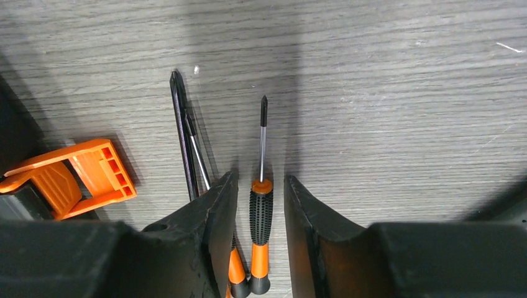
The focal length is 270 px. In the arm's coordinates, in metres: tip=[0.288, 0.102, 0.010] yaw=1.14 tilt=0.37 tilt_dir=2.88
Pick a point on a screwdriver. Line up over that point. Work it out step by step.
Screwdriver: pixel (260, 198)
Spot straight below the gripper: (259, 180)
Error right in the picture ≈ 0.002 m
Error up in the picture ≈ -0.006 m
Picture right, in the arm's axes = (cos(yaw), sin(yaw)) = (cos(1.14), sin(1.14)) = (0.418, 0.909)
Picture up, in the arm's axes = (-sin(yaw), cos(yaw)) = (-0.909, 0.418)
Move = error right * picture right + error up * picture up = 0.002 * (0.418, 0.909) + (-0.006) * (-0.909, 0.418) = (0.006, -0.001) m
Goal = tip + move = (0.288, 0.102) + (0.006, -0.001) = (0.294, 0.101) m
Distance to move = sqrt(0.006^2 + (-0.001)^2) = 0.006 m
Lined up before the move (within 0.02 m)? 0.006 < 0.02, so yes
